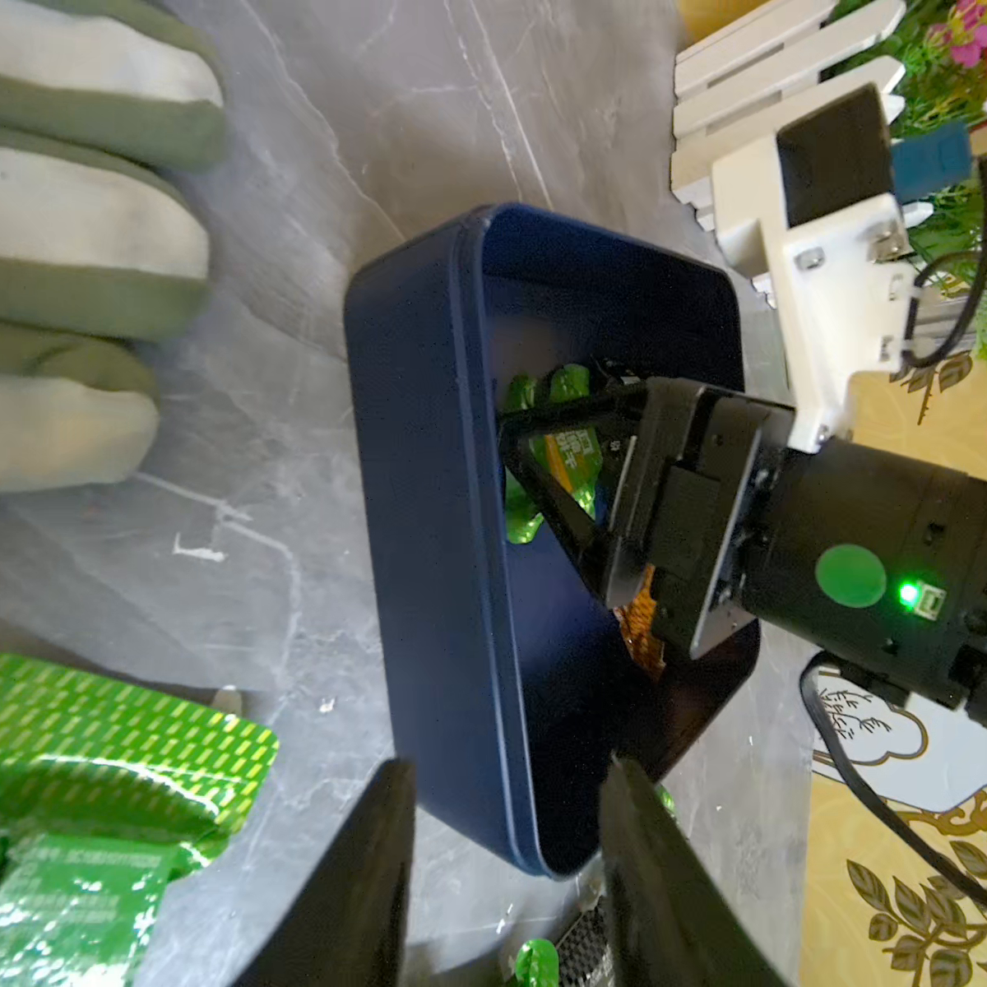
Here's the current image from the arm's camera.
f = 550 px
depth of the green packet seen at (93, 779) (cm)	12.5
lateral correction for the green packet seen at (93, 779)	left
